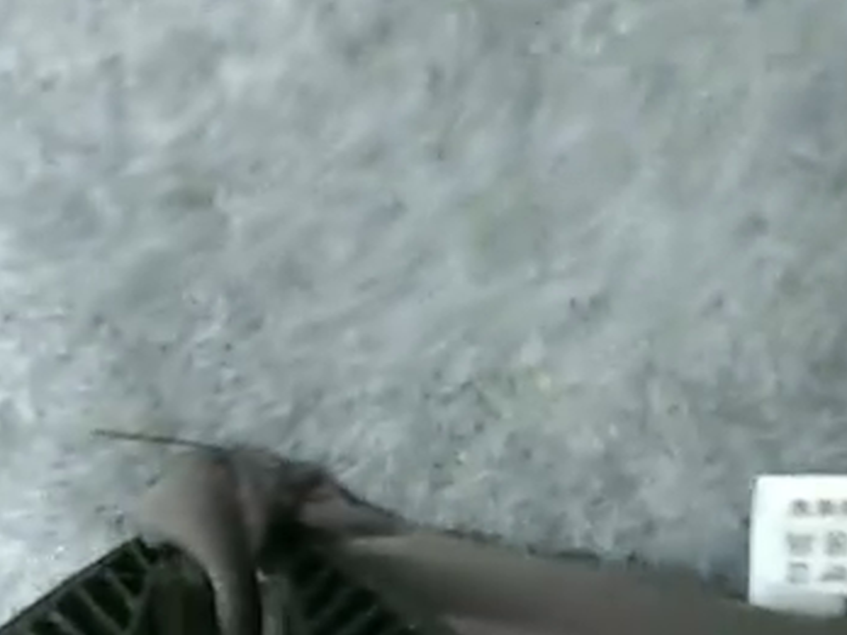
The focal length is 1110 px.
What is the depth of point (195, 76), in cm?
10.5
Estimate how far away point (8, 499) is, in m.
0.122
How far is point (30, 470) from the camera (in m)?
0.120
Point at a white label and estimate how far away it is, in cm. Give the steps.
Pixel: (833, 546)
Edge pixels: (833, 475), (833, 616)
Apparent size = 616 - 475 = 141 px
True size ≈ 1.5 cm
Distance from the camera = focal length * true size / apparent size = 1110 * 1.5 / 141 = 11.8 cm
